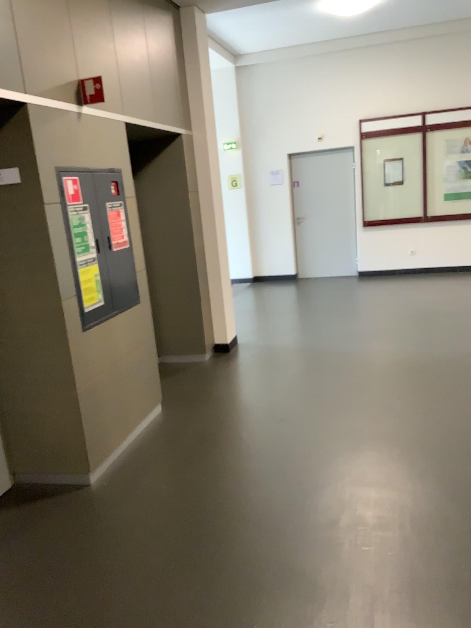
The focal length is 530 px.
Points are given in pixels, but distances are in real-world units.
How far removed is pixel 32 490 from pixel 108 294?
122cm

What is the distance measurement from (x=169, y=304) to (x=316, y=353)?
1.46 m

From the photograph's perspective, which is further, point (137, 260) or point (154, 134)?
point (154, 134)

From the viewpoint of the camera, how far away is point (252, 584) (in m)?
2.16

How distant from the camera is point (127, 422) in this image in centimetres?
348

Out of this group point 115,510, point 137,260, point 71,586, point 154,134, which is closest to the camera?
point 71,586

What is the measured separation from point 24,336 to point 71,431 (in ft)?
1.96

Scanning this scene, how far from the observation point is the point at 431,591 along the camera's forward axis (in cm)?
205

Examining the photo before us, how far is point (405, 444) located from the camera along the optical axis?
10.3 ft

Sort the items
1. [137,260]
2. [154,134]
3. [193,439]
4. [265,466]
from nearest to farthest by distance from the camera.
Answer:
[265,466] < [193,439] < [137,260] < [154,134]

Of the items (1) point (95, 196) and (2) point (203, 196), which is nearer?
(1) point (95, 196)

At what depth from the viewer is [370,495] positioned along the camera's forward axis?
267 centimetres

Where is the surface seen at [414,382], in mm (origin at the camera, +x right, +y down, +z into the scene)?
(1386, 582, 4055)

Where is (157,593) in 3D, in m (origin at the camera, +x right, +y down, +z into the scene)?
(-0.32, 1.17, 2.16)

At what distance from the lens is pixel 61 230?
9.27ft

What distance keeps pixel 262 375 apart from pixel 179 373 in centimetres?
78

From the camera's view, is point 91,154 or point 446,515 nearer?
point 446,515

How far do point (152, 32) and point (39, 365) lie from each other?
2.67 m

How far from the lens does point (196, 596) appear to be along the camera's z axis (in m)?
2.13

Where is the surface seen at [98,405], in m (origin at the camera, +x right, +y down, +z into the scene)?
(-0.81, 0.58, 3.13)

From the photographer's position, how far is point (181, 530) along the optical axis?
254cm

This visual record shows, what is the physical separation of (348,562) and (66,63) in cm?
286

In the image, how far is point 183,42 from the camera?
454cm
